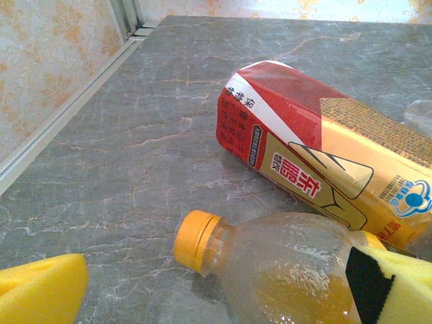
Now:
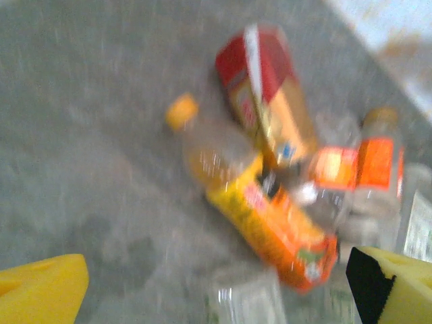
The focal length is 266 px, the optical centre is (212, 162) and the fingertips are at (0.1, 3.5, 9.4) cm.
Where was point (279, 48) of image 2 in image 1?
[287, 80]
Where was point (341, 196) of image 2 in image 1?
out of view
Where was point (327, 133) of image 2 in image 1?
out of view
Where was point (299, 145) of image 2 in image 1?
[427, 175]
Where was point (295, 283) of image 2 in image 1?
out of view
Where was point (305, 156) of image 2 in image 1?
out of view
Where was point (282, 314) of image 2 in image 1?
out of view
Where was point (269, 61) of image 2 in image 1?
[284, 98]
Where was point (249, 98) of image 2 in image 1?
[288, 156]
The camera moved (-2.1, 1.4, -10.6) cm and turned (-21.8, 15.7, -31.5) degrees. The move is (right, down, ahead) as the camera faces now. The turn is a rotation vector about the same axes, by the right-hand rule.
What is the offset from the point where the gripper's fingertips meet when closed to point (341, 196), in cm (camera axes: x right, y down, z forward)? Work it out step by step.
Match in image 1: out of view, so can't triangulate
Depth by eye: about 27.6 cm
Right of the camera = (x - centre x) * depth / focal length = (341 - 212) * 27.6 / 266 = 13.4 cm
Down from the camera = (y - centre y) * depth / focal length = (196 - 162) * 27.6 / 266 = 3.5 cm
From the fingertips = (right, down, depth) - fingertips = (13.4, 3.5, 27.6) - (0.1, 3.5, 9.4) = (13.3, 0.0, 18.2) cm
Between the fingers? no
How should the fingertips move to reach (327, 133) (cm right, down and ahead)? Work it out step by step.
Match in image 1: out of view, so can't triangulate
Depth by eye: about 28.8 cm
Right of the camera = (x - centre x) * depth / focal length = (327 - 212) * 28.8 / 266 = 12.5 cm
Down from the camera = (y - centre y) * depth / focal length = (133 - 162) * 28.8 / 266 = -3.1 cm
From the fingertips = (right, down, depth) - fingertips = (12.5, -3.1, 28.8) - (0.1, 3.5, 9.4) = (12.4, -6.6, 19.4) cm
Between the fingers? no
